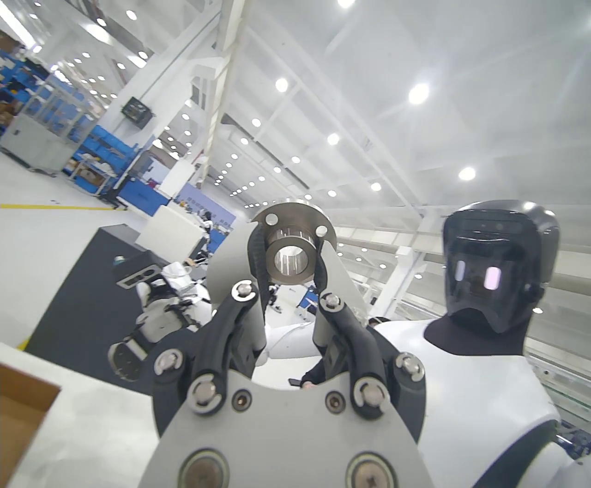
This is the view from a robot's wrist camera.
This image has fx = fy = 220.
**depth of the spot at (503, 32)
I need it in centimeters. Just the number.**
247.4

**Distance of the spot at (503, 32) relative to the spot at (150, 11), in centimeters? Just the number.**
677.9

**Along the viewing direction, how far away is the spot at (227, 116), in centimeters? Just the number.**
754.0

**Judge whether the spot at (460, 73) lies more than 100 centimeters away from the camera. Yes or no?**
Yes

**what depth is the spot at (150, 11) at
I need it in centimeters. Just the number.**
447.4

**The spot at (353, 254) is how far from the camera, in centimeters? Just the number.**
873.2

